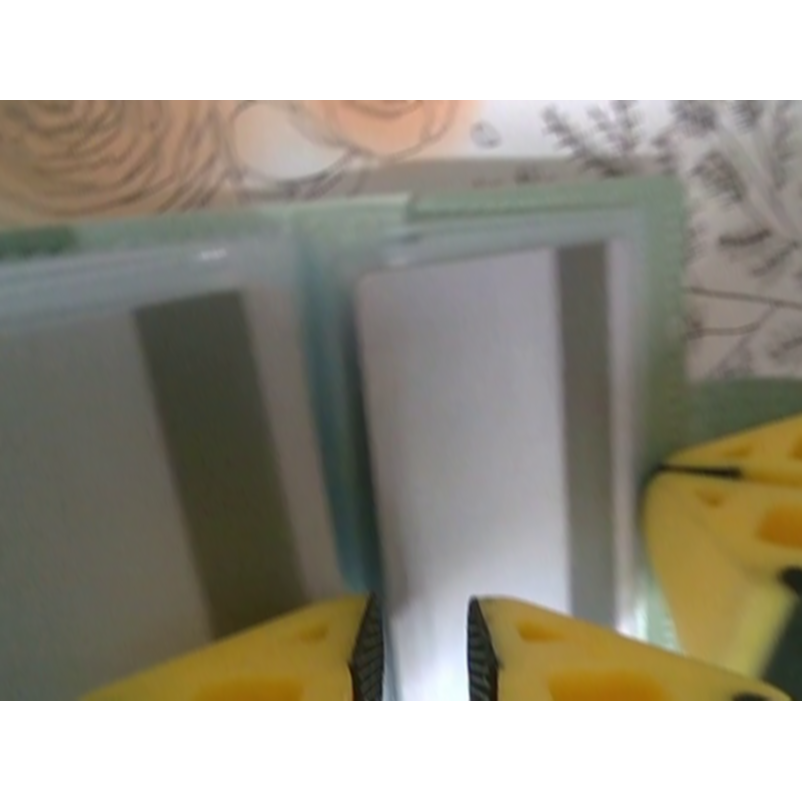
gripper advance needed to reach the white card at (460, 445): 2.0 cm
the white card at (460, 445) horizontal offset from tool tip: right: 0.5 cm
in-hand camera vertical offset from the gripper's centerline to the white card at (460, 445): up: 1.7 cm
